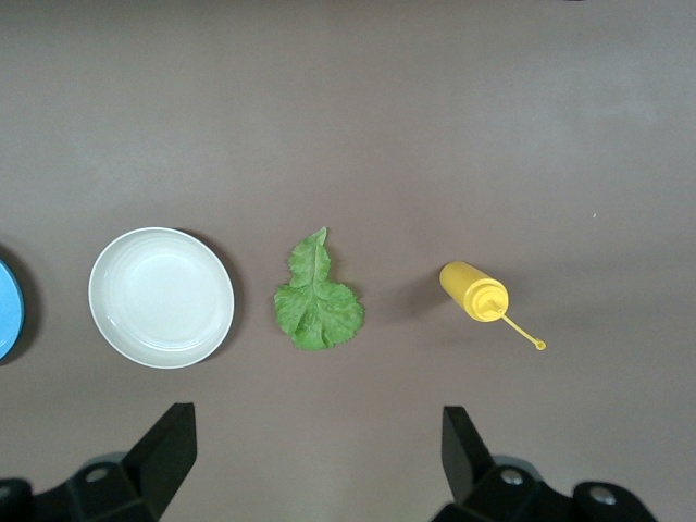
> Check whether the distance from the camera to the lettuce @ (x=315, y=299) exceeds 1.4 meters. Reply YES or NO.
NO
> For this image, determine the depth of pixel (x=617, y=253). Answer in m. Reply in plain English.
0.575 meters or so.
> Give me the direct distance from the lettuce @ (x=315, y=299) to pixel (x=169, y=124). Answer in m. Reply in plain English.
Around 0.303 meters, point to point.
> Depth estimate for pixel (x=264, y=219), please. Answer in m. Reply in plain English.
That's 0.572 meters.
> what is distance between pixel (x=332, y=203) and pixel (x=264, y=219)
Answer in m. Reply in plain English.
Estimated: 0.094 meters.
